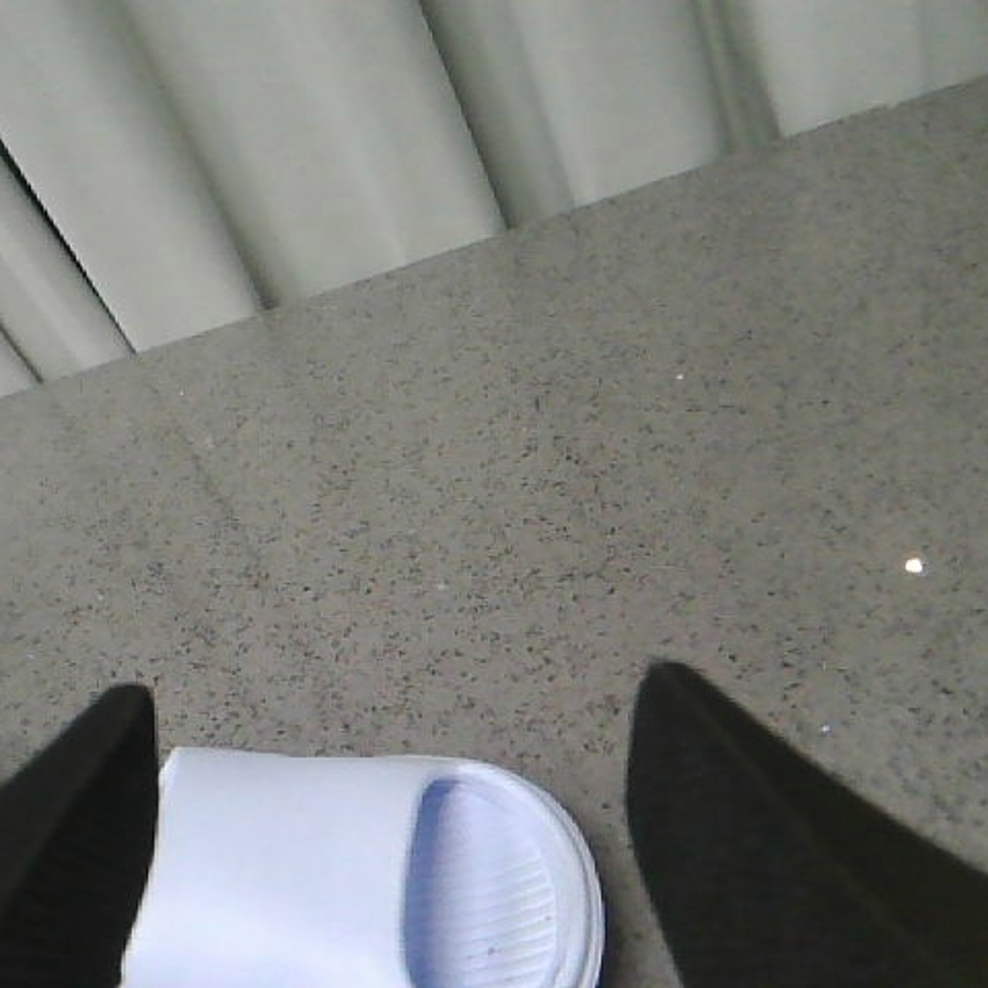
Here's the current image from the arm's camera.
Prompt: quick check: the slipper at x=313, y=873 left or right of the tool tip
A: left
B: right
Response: A

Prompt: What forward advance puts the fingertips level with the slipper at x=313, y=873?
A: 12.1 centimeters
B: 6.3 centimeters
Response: A

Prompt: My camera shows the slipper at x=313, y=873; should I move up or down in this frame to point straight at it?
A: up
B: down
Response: B

